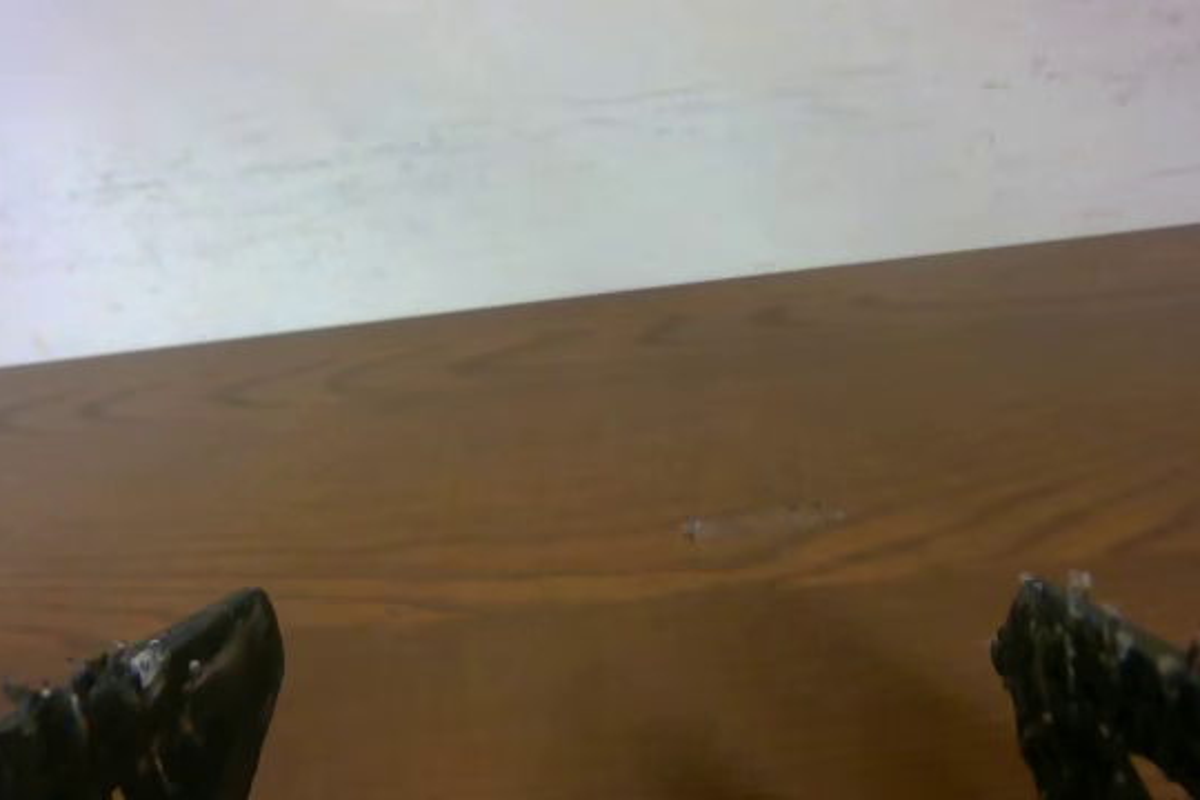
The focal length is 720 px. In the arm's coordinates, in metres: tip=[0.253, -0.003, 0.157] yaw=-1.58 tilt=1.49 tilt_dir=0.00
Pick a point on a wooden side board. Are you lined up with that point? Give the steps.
Wooden side board: pixel (443, 474)
Spot straight below the gripper: below the image
Gap right in the image ≈ -0.133 m
Gap up in the image ≈ 0.274 m
Image right, in the arm's axes = (cos(yaw), sin(yaw)) = (cos(-1.58), sin(-1.58)) = (-0.009, -1.000)
Image up, in the arm's axes = (-sin(yaw), cos(yaw)) = (1.000, -0.009)
Move = gap right × image right + gap up × image up = -0.133 × (-0.009, -1.000) + 0.274 × (1.000, -0.009) = (0.275, 0.131) m
Target = tip + move = (0.253, -0.003) + (0.275, 0.131) = (0.528, 0.128) m
Distance to move = √(0.275² + 0.131²) = 0.305 m
Lined up (within 0.02 m)? 0.305 ≥ 0.02, so no
